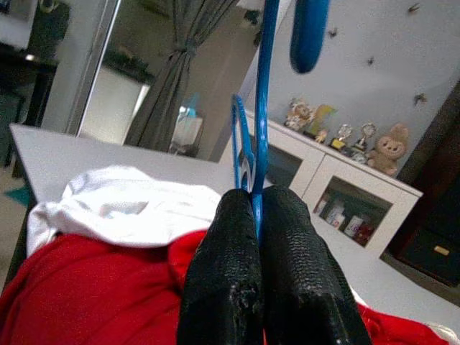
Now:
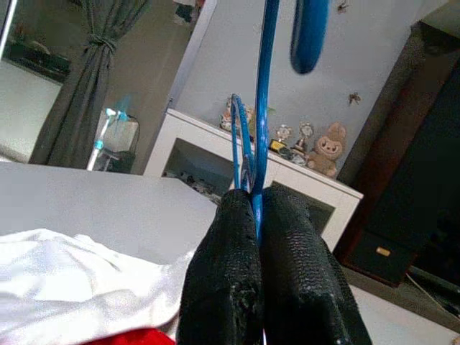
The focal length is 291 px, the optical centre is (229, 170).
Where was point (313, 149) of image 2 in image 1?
[374, 148]
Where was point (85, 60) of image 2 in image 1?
[170, 65]
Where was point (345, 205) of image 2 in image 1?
[403, 202]
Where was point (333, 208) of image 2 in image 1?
[391, 205]
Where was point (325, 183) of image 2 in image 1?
[384, 180]
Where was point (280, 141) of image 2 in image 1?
[341, 140]
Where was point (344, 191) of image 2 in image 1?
[403, 189]
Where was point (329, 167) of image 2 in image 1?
[389, 166]
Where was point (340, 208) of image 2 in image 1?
[398, 205]
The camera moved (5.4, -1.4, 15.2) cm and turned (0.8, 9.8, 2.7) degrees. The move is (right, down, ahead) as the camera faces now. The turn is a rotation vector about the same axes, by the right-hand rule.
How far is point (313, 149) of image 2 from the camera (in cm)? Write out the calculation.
Match in image 1: (374, 148)
Lens distortion: small
Corrected for the turn = (374, 148) rotated by (-0.8, -9.8, -2.7) degrees = (315, 148)
Shift in x = 315 − 313 = 2 px, too small to triangulate
Estimated depth ≈ 135.9 cm
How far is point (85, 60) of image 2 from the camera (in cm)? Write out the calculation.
Match in image 1: (170, 65)
Lens distortion: small
Corrected for the turn = (170, 65) rotated by (-0.8, -9.8, -2.7) degrees = (111, 68)
Shift in x = 111 − 85 = 26 px
Pixels from centre = 111 − 229 = -118 px
Depth = (focal length × move right − pixels from centre × move ahead) / shift = (291 × 5.4 − (-118) × 15.2) / 26 = (1571.4 − (-1793.6)) / 26 = 3365 / 26 = 129.4 cm
